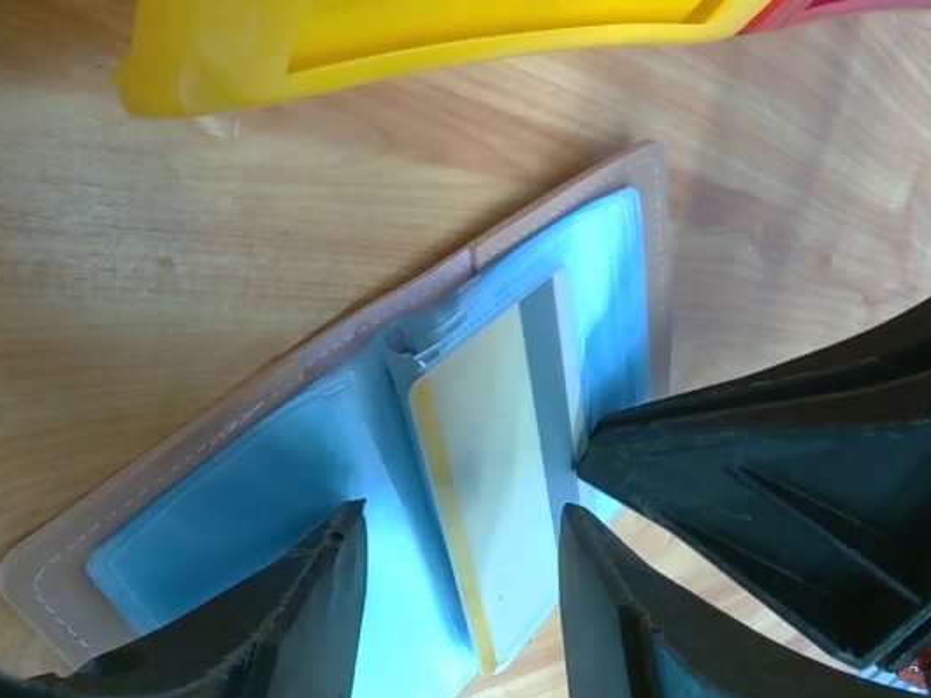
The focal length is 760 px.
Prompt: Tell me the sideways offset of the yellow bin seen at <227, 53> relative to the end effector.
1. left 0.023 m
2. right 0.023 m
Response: 1

